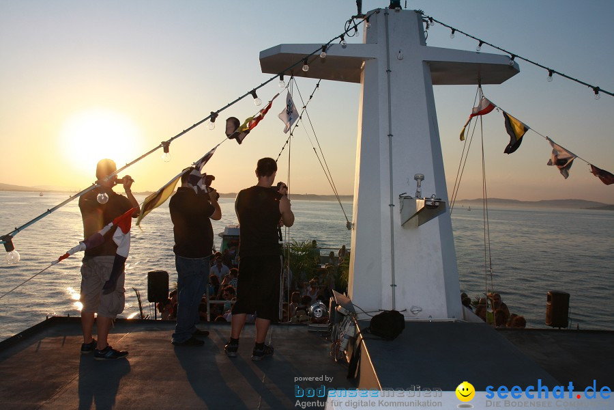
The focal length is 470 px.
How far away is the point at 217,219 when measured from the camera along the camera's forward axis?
4.80m

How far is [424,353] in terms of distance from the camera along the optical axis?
12.3 feet

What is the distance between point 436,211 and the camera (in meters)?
4.27

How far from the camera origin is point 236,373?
4.11 meters

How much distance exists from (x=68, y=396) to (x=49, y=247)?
43.9 m

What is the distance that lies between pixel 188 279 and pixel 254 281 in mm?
789

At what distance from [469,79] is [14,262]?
17.1 feet

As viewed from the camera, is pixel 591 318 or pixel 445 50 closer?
pixel 445 50

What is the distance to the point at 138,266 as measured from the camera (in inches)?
1340

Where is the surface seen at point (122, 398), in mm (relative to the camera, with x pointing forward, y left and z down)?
(3574, 1395, 1457)

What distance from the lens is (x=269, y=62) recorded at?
562 centimetres

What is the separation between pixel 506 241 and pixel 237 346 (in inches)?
2541

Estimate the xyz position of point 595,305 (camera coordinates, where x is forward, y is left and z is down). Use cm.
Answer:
(2816, -1716, 595)

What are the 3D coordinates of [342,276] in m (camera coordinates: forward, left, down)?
(17.98, -1.34, 2.71)

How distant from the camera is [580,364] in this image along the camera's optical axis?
4.64 meters

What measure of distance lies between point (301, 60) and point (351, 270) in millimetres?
2391

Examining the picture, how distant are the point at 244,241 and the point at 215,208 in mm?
605

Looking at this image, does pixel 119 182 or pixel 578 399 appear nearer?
pixel 578 399

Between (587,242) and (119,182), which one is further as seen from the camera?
(587,242)

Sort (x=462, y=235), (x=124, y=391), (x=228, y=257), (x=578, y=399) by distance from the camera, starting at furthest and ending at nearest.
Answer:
(x=462, y=235) > (x=228, y=257) > (x=124, y=391) > (x=578, y=399)

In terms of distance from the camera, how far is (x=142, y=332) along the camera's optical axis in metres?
5.25

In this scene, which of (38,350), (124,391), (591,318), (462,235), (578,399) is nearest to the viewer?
(578,399)

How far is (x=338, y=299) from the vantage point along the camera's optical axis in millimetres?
4840
